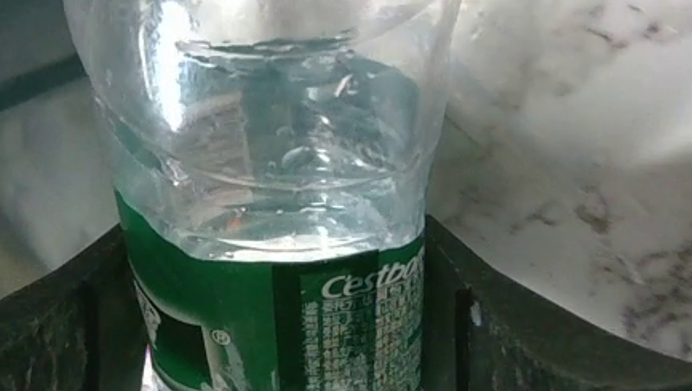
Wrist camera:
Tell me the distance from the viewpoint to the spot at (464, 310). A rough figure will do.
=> 99 mm
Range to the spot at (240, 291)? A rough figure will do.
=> 103 mm
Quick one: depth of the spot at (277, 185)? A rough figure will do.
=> 103 mm
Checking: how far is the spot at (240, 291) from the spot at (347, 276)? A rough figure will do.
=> 16 mm
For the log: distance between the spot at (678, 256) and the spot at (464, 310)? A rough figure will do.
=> 41 mm
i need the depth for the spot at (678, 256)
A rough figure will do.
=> 115 mm
